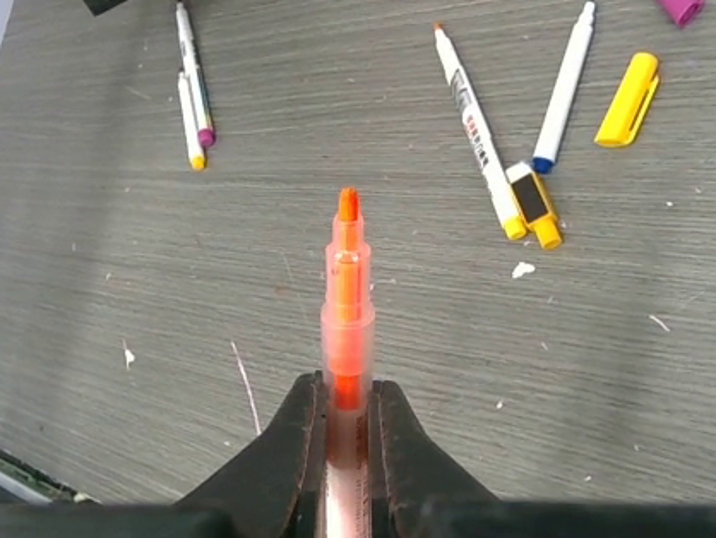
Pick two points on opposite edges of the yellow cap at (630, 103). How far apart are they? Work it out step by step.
Actual size: about 4.2 cm
Edge pixels: (611, 146), (652, 56)
Apparent size = sqrt((652 - 611)^2 + (146 - 56)^2) = 99 px
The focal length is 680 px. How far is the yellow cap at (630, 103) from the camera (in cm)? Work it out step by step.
Depth = focal length * actual size / apparent size = 680 * 4.2 / 99 = 28.8 cm
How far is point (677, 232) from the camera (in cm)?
27.7
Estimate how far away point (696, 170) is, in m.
0.278
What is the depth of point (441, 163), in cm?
34.8
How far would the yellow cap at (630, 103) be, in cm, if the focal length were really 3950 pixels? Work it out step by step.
Depth = focal length * actual size / apparent size = 3950 * 4.2 / 99 = 167.6 cm
